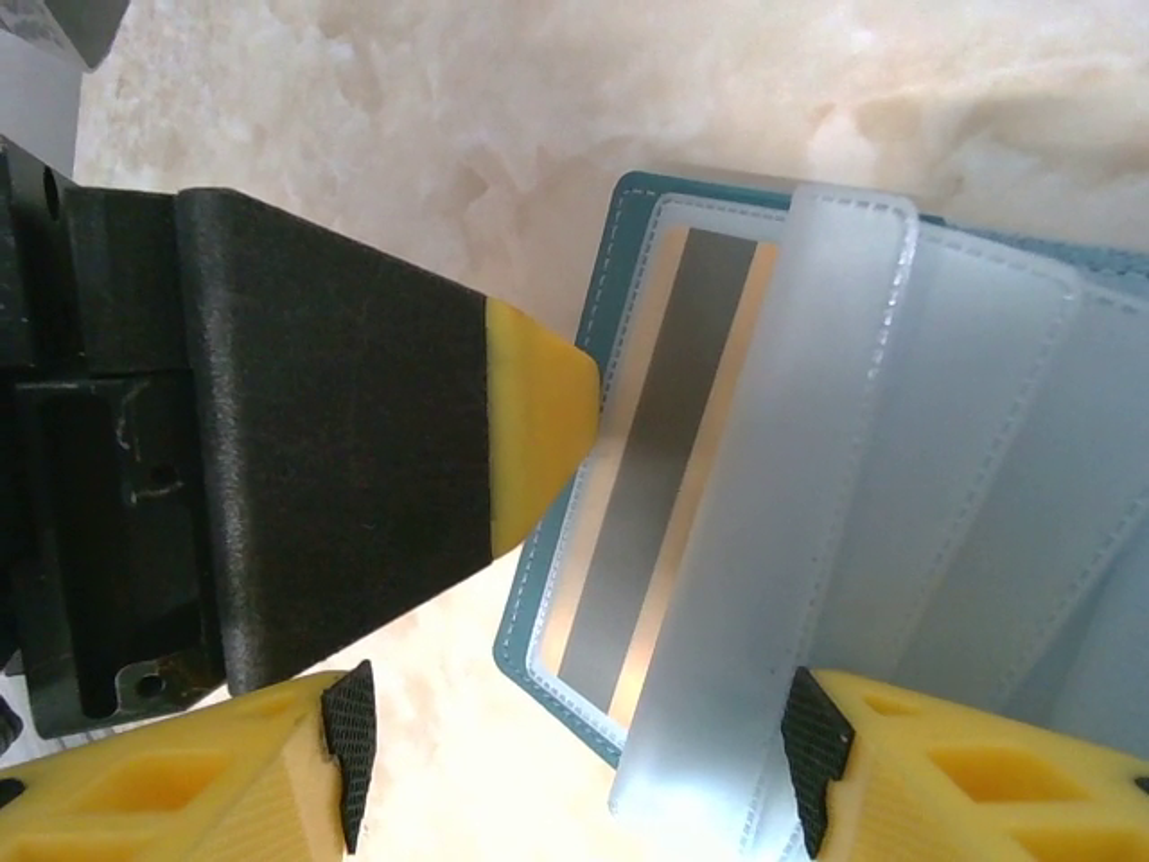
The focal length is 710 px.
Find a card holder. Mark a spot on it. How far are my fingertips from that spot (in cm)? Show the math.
Where the fingertips would meet: at (579, 705), depth: about 9.3 cm
Card holder: at (767, 525), depth: about 9.4 cm
Forward = object depth - fingertip depth = 9.4 - 9.3 = 0.1 cm
Right of the fingertips: about 2.5 cm
Down from the fingertips: about -2.4 cm
Distance = sqrt(forward^2 + right^2 + down^2) = sqrt(0.1^2 + 2.5^2 + (-2.4)^2) = 3.5 cm
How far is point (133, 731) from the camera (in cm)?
7.3
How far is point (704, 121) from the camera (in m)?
0.126
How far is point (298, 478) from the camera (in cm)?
8.0
